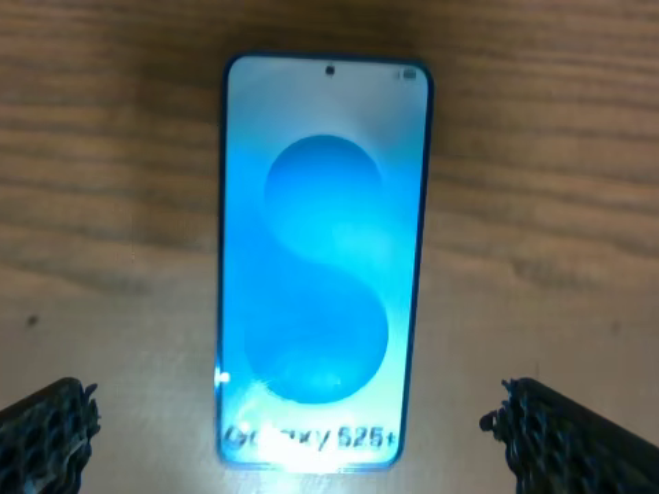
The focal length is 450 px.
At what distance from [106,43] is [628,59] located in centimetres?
19.6

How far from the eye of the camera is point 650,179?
0.626 ft

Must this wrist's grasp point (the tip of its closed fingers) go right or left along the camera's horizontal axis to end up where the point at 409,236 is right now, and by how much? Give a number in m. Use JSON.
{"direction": "right", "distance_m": 0.038}

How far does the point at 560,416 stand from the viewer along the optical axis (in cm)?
8.0

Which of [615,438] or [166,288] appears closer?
[615,438]

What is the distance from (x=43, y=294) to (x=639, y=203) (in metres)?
0.239

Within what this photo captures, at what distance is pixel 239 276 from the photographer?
0.161 metres

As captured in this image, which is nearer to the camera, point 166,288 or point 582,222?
point 166,288

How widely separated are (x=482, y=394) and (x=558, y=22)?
15.0cm

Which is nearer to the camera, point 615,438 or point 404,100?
point 615,438

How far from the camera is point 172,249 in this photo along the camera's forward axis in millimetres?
164

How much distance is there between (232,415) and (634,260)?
0.577 ft

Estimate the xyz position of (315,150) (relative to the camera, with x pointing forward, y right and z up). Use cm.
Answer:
(15.6, -0.5, 3.4)

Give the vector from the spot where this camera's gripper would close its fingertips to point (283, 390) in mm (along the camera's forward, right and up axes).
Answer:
(74, -9, -21)

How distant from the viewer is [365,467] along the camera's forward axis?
18.0 cm

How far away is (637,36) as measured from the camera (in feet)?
0.593

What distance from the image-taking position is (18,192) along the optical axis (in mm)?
152

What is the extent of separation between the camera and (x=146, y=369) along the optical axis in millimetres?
169

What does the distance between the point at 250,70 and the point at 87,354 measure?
0.123 meters

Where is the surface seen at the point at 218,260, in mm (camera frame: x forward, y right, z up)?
(161, -41, -5)

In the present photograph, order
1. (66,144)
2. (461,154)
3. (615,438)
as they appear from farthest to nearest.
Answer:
(461,154) > (66,144) > (615,438)

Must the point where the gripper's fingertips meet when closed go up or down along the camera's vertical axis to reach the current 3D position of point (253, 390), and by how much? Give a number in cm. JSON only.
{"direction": "down", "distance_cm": 2.1}

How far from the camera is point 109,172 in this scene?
0.513ft

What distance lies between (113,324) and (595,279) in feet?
0.642

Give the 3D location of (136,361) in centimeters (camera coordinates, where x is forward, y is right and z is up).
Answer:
(16.8, -7.5, -4.5)

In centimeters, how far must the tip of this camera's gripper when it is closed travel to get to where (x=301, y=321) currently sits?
7.1

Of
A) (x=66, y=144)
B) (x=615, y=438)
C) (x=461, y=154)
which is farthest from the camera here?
(x=461, y=154)
